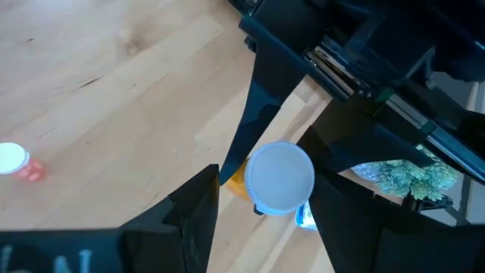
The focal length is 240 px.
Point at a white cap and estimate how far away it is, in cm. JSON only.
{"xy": [280, 171], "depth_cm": 9.3}
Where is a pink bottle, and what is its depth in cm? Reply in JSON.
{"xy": [19, 165], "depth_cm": 20.9}
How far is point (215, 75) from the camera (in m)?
0.379
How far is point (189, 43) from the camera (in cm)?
38.3
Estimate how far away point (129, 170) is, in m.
0.291
